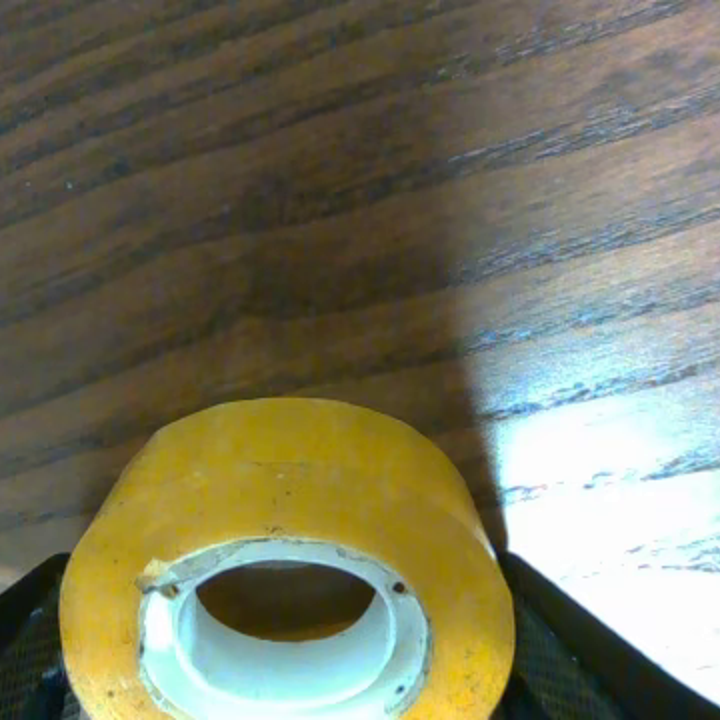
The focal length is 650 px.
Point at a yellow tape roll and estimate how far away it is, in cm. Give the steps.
Pixel: (301, 483)
Endpoints: (72, 559), (492, 557)
Apparent size = sqrt((492 - 72)**2 + (559 - 557)**2) = 420 px
Real size ~ 4.9 cm
Distance = focal length * real size / apparent size = 650 * 4.9 / 420 = 7.6 cm
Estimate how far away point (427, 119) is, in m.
0.07
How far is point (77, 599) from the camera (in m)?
0.08
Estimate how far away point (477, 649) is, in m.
0.08
